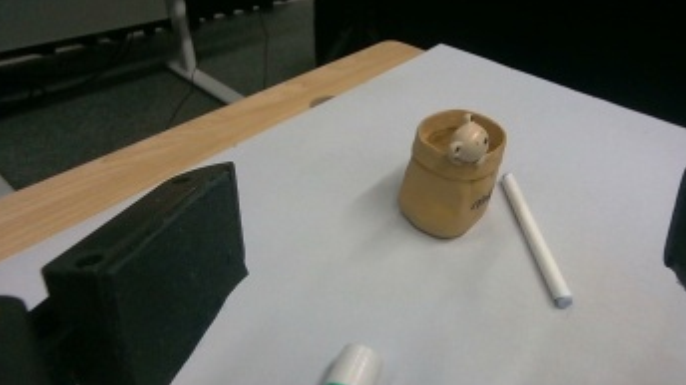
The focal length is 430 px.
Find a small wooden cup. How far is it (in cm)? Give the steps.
Pixel: (449, 180)
Edges: (409, 162), (494, 185)
Apparent size = √((494 − 409)² + (185 − 162)²) = 88 px
True size ≈ 6.9 cm
Distance from the camera = focal length × true size / apparent size = 430 × 6.9 / 88 = 33.7 cm
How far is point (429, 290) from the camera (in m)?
0.31
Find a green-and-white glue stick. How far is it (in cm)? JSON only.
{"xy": [349, 378], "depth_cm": 22.8}
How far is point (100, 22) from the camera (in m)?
1.46
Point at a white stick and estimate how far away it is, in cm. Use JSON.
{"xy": [533, 240], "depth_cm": 35.1}
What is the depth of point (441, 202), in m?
0.33
